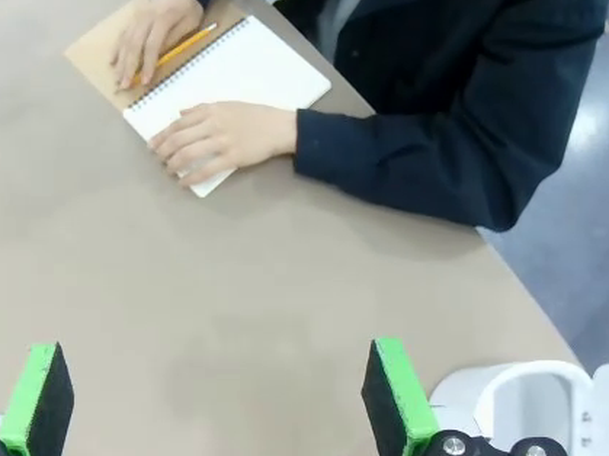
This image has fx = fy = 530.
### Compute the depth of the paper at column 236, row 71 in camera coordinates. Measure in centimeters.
61.7 centimeters

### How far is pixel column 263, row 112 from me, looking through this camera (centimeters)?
55.2 centimeters

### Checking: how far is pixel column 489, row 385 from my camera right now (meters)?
0.410 meters

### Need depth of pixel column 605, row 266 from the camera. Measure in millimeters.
1547 millimeters

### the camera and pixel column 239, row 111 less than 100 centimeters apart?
Yes

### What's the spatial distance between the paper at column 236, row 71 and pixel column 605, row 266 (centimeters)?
145.6 centimeters

